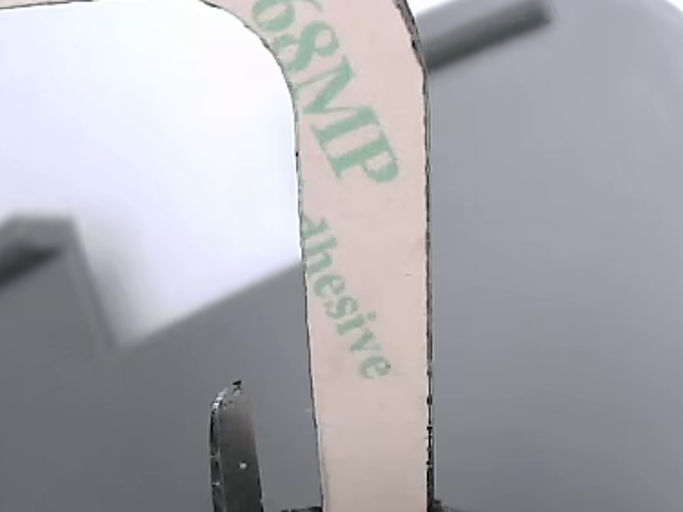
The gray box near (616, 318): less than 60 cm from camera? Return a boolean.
true
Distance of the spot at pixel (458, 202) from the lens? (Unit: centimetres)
about 27.6 cm
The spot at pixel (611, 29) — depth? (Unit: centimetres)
about 26.6 cm
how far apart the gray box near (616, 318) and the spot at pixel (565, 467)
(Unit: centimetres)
about 3.5 cm
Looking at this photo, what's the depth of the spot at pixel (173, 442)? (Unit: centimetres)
about 30.5 cm
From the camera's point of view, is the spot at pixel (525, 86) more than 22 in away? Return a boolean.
false
